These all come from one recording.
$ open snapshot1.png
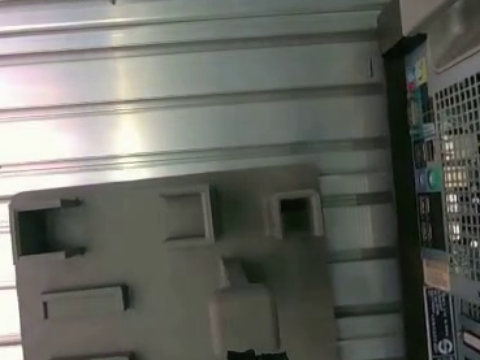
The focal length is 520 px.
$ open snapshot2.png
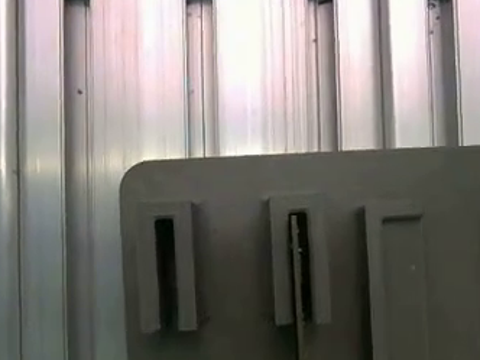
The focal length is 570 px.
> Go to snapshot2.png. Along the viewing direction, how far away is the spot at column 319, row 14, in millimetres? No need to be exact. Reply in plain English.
The photo places the spot at column 319, row 14 at a depth of 195 mm.
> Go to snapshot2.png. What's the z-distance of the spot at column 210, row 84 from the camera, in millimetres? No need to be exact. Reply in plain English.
The depth at the spot at column 210, row 84 is 192 mm.
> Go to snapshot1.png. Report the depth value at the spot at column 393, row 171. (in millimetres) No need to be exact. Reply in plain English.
The distance between the lens and the spot at column 393, row 171 is 356 mm.
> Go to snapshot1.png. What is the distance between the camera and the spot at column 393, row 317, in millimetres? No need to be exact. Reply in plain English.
The photo places the spot at column 393, row 317 at a depth of 371 mm.
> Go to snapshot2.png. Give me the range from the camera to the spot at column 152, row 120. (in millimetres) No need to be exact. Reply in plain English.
Looking through the camera, the spot at column 152, row 120 is about 189 mm away.
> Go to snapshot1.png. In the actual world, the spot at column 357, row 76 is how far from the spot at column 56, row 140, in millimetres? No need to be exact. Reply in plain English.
The direct distance between the spot at column 357, row 76 and the spot at column 56, row 140 works out to 221 mm.
